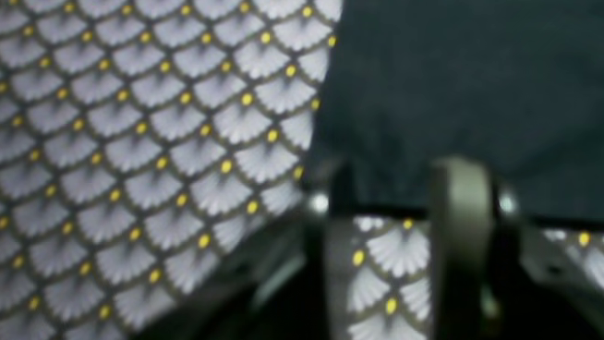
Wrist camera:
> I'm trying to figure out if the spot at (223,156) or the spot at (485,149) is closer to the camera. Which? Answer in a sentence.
Looking at the spot at (223,156) and the spot at (485,149), what sits nearer the lens is the spot at (485,149).
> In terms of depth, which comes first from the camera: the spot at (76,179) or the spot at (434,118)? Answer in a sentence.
Weighing the spot at (76,179) against the spot at (434,118) for camera distance, the nearer is the spot at (434,118).
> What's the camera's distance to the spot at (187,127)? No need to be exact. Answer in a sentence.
The spot at (187,127) has a depth from the camera of 0.29 m.
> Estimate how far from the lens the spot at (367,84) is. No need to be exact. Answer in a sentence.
The distance from the camera to the spot at (367,84) comes out to 0.27 m.
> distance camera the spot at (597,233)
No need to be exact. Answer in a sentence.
From the look of it, the spot at (597,233) is 0.20 m from the camera.
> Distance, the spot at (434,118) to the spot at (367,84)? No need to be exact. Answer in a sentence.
The straight-line distance between the spot at (434,118) and the spot at (367,84) is 0.04 m.
